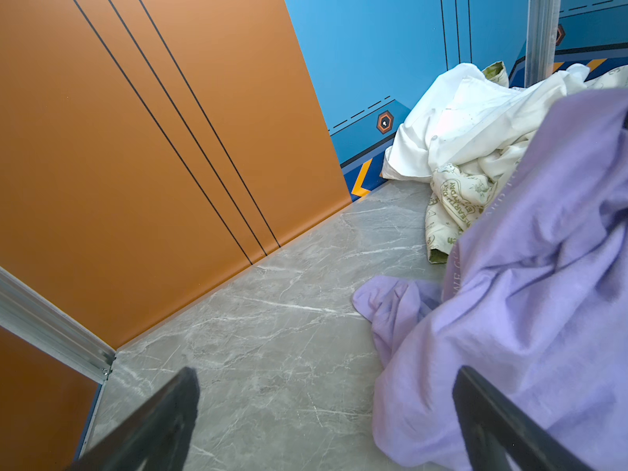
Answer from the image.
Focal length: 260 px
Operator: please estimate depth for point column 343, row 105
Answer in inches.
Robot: 21.2 inches
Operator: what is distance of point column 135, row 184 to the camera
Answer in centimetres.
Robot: 47.1 centimetres
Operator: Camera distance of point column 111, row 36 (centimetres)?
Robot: 38.6 centimetres
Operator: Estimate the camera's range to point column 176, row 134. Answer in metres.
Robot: 0.461 metres
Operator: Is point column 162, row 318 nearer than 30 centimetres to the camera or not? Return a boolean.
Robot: false
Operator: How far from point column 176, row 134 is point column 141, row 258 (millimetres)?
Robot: 231 millimetres
